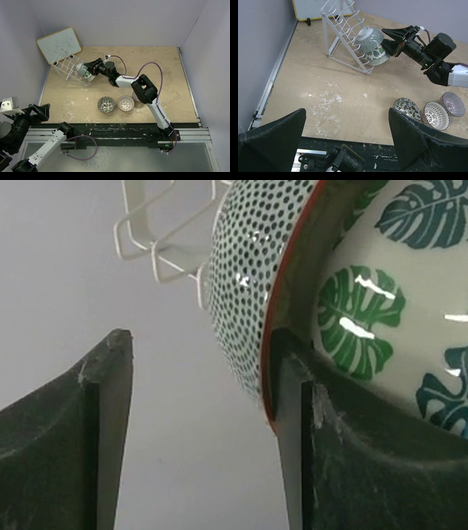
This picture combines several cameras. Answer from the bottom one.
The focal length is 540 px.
how far the green-leaf bowl at [442, 240] from gripper fingers
Answer: about 7.3 centimeters
